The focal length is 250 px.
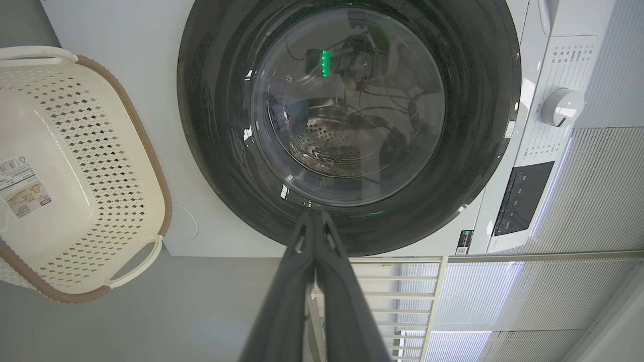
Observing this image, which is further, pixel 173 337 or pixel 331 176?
pixel 173 337

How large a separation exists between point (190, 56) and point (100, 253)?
1.039 feet

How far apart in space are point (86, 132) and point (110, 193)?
10.6 cm

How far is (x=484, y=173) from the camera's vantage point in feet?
1.101

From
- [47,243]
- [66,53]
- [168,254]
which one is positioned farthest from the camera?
[168,254]

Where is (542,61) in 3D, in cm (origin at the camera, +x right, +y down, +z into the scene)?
(27.5, -14.2, 29.0)

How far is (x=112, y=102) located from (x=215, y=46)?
0.602 feet

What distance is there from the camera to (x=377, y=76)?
13.93 inches

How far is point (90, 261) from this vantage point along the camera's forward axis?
13.32 inches

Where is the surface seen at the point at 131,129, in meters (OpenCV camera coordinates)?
(-0.290, -0.069, 0.370)

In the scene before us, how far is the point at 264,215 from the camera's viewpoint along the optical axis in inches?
16.17

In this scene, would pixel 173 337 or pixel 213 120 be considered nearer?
pixel 213 120

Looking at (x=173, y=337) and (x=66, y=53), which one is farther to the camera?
(x=173, y=337)

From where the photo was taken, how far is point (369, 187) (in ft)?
1.381

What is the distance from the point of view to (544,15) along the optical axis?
0.267 metres

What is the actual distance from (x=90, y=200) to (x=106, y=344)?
10.25 inches

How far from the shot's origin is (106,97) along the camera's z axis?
33.9cm

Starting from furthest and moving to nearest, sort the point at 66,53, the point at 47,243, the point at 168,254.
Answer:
the point at 168,254 → the point at 47,243 → the point at 66,53

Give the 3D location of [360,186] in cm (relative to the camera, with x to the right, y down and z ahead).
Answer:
(7.0, 2.1, 42.5)

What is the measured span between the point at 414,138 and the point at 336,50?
175 mm

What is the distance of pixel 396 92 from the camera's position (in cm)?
36.0

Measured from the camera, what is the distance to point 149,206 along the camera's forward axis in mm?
413

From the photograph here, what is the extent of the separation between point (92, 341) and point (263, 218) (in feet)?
1.181
